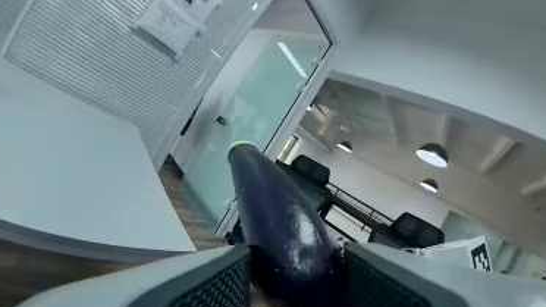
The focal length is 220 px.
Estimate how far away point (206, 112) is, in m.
3.001
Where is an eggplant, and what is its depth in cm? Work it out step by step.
Location: (279, 218)
Opposite edges: (244, 238), (321, 217)
Size in the image = √((321 - 244)² + (238 - 217)²) = 80 px
True size ≈ 4.0 cm
Distance from the camera = focal length · true size / size in the image = 220 · 4.0 / 80 = 11.0 cm
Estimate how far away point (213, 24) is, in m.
1.353
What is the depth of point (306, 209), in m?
0.107
